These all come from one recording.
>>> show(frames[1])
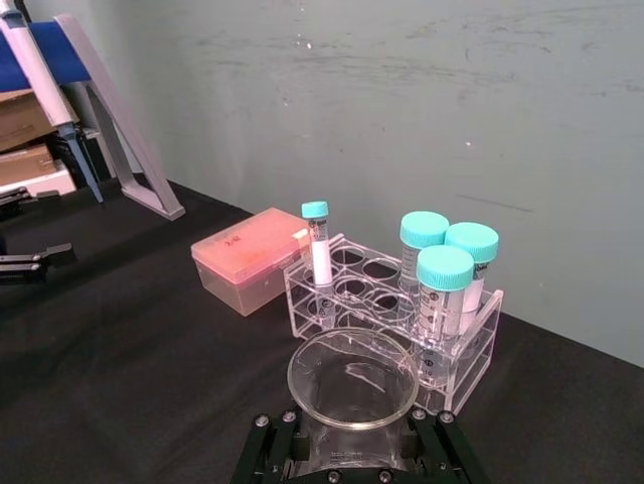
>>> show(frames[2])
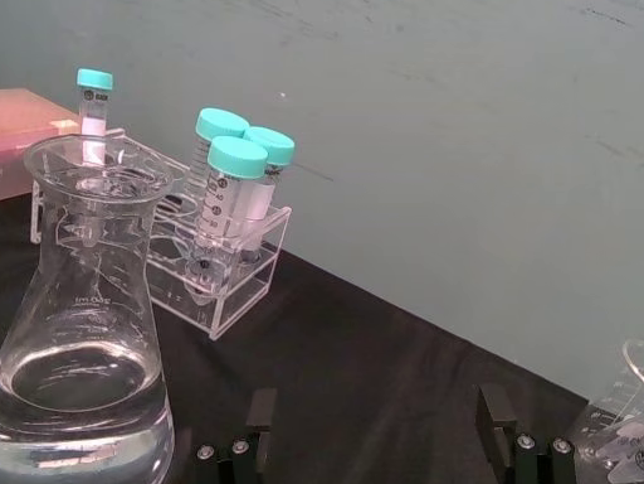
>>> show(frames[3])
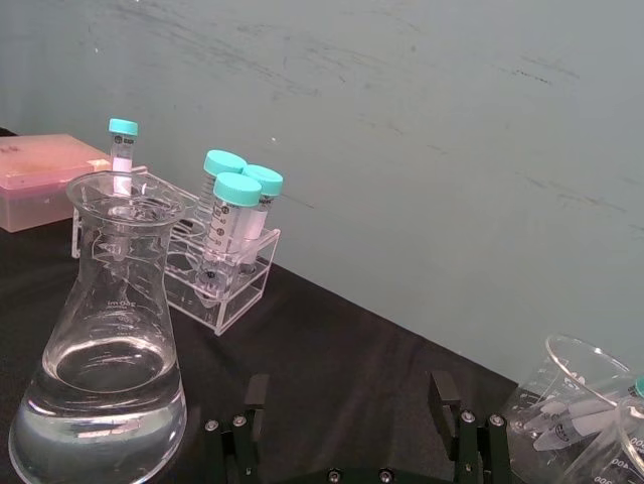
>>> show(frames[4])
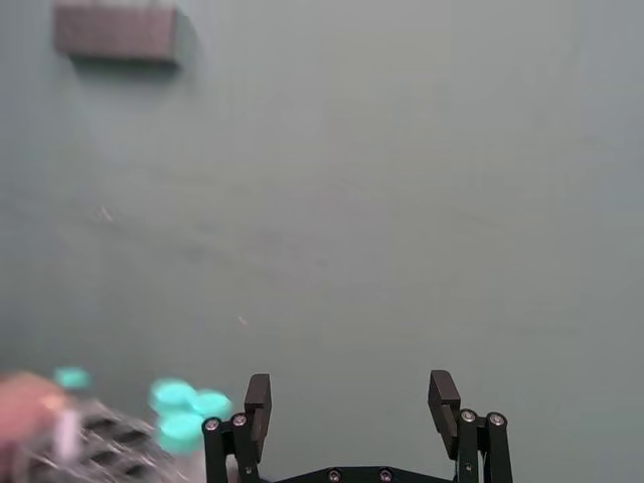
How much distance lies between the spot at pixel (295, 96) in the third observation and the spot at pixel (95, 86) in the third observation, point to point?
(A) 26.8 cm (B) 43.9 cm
(B)
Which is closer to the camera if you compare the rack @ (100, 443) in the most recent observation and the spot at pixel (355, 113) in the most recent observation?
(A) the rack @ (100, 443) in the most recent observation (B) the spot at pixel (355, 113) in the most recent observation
(A)
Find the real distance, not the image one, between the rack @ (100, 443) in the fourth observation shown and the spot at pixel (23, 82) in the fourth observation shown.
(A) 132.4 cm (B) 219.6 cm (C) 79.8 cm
(C)
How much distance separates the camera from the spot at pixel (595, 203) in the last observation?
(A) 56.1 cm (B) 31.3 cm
(A)
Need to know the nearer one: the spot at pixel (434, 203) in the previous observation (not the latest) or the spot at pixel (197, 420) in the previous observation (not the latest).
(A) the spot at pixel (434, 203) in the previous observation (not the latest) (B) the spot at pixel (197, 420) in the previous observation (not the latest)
(B)
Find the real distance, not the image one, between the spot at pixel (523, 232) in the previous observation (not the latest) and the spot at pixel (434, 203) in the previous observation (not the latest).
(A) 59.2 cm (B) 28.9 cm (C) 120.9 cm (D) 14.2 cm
(D)
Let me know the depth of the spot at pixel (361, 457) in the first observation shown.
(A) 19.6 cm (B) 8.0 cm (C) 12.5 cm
(C)
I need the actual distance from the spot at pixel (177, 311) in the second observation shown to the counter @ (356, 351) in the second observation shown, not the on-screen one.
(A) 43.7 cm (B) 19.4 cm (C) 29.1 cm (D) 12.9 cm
(D)
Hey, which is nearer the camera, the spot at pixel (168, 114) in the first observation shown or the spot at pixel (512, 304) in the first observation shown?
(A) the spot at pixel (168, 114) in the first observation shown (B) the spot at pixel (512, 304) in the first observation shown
(B)
